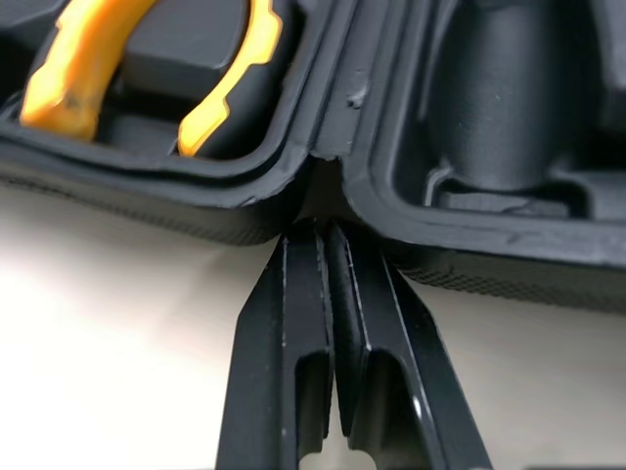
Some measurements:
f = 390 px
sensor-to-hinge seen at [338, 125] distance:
8 centimeters.
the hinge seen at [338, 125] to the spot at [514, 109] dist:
5 centimeters.
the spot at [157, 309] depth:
10 centimeters.
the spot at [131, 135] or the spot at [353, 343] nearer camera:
The spot at [353, 343].
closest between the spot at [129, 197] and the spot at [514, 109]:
The spot at [129, 197].
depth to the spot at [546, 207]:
8 centimeters.
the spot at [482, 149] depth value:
9 centimeters.
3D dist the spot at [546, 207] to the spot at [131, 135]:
10 centimeters.
